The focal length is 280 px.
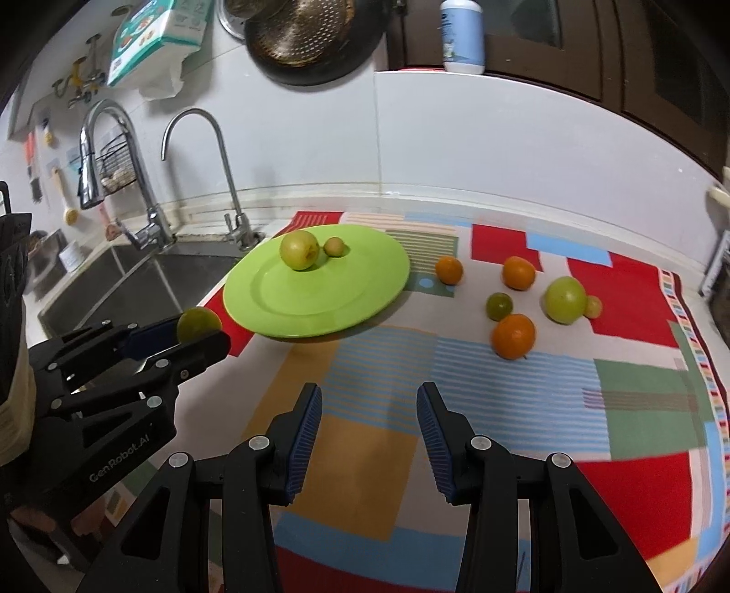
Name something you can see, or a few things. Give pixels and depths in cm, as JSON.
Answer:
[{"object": "patterned mat", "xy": [502, 392], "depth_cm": 20.5}]

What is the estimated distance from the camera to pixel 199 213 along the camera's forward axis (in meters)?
0.542

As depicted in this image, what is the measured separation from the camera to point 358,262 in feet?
1.135

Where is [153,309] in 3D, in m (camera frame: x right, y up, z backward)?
(-0.355, 0.008, -0.364)

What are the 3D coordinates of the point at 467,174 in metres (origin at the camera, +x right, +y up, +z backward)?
(0.148, 0.209, -0.367)

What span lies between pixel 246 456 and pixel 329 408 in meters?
0.142

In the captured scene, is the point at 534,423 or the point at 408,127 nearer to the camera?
the point at 534,423

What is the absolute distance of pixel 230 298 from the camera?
290mm

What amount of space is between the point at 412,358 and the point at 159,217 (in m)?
0.614

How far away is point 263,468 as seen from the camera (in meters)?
0.070

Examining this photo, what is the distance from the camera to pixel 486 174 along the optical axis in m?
0.358

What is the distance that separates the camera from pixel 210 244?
0.481m

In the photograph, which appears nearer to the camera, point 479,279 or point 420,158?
point 479,279

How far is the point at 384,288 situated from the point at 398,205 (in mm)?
198

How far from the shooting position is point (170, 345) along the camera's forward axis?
14.3 centimetres

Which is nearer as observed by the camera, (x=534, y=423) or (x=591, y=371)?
(x=534, y=423)

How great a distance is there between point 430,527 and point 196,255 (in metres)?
0.559

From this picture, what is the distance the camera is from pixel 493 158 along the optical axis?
1.103 feet
